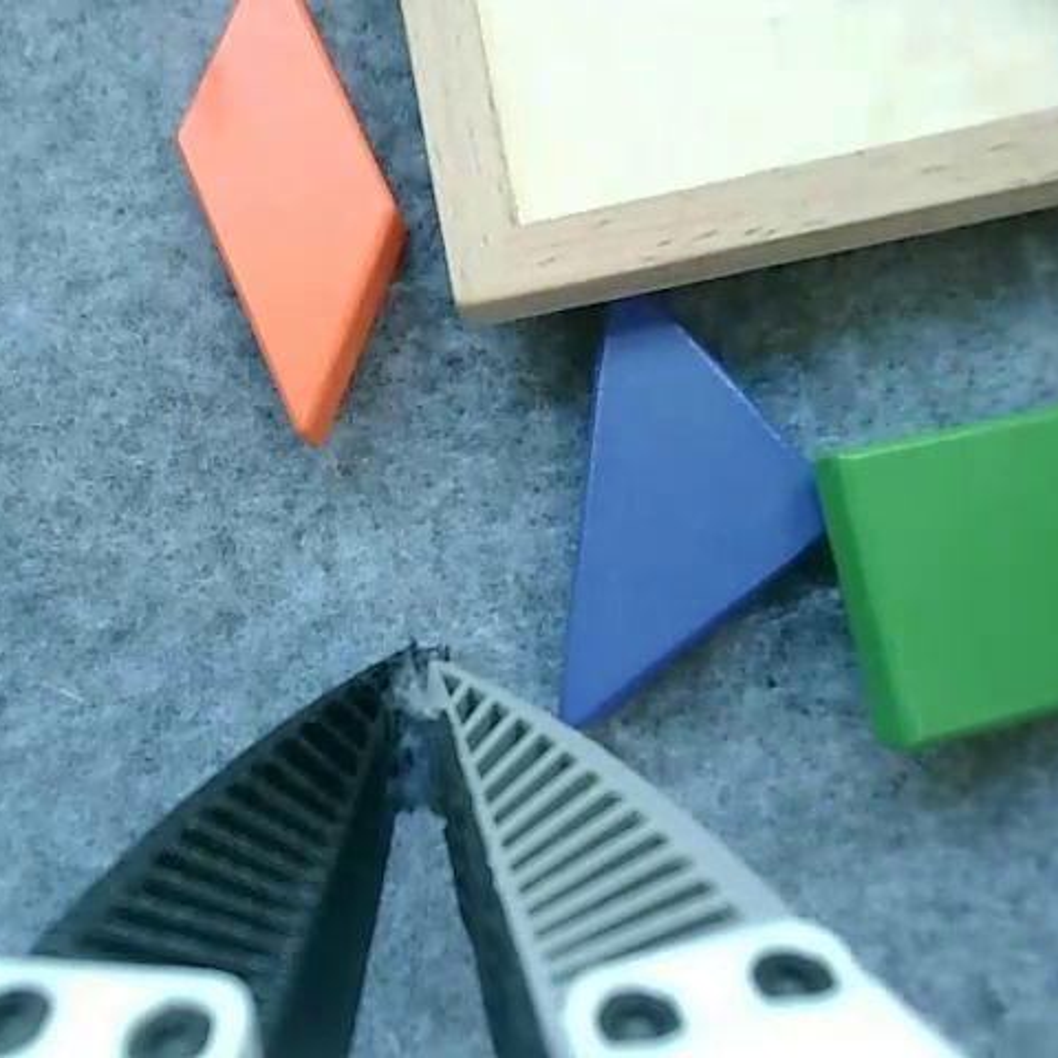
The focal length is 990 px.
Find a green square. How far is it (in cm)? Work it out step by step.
Location: (995, 569)
Opposite edges: (960, 429), (1028, 719)
Size in the image = sqrt((1028 - 960)^2 + (719 - 429)^2) = 298 px
Physical size ≈ 3.3 cm
Depth = focal length * physical size / size in the image = 990 * 3.3 / 298 = 11.0 cm
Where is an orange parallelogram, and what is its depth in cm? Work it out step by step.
Location: (296, 208)
Opposite edges: (219, 246), (384, 178)
Size in the image = sqrt((384 - 219)^2 + (246 - 178)^2) = 178 px
Physical size ≈ 2.6 cm
Depth = focal length * physical size / size in the image = 990 * 2.6 / 178 = 14.5 cm
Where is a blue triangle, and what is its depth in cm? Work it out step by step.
Location: (682, 519)
Opposite edges: (582, 506), (820, 533)
Size in the image = sqrt((820 - 582)^2 + (533 - 506)^2) = 240 px
Physical size ≈ 2.9 cm
Depth = focal length * physical size / size in the image = 990 * 2.9 / 240 = 12.0 cm
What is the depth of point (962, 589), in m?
0.11
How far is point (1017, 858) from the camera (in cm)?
12.3
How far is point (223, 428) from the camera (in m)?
0.15
